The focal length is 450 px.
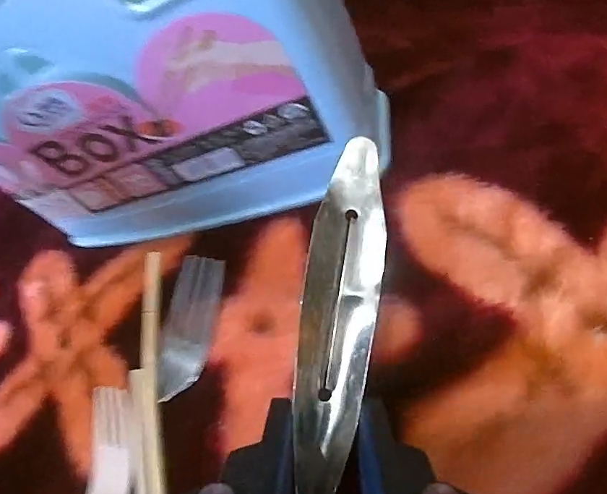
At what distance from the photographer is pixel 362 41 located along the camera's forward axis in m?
0.237

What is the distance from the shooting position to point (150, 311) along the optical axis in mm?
181

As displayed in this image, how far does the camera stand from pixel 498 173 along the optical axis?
0.535ft

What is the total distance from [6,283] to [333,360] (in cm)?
26.0

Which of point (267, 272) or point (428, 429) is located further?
point (267, 272)

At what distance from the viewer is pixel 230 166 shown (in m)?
0.175

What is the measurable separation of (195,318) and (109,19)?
11.8 cm

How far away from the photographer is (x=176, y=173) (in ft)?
0.582

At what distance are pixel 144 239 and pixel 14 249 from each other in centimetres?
14.5

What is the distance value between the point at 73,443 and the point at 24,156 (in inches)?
5.09

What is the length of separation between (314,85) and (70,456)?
0.607 feet

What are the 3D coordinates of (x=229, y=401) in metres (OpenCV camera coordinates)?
(-0.027, 0.055, 0.152)

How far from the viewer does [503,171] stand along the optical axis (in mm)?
163

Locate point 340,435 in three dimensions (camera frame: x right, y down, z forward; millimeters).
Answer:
(10, 51, 112)

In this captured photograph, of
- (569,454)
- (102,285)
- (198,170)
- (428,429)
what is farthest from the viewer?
(102,285)

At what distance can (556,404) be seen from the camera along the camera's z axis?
0.361 ft

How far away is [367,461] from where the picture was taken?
0.094m

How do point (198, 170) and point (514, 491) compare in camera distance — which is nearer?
point (514, 491)

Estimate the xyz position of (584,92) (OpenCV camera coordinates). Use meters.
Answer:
(0.127, -0.075, 0.166)

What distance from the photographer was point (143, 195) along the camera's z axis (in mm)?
191

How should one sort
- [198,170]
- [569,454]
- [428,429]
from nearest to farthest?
[569,454] → [428,429] → [198,170]

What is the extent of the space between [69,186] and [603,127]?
23.9cm
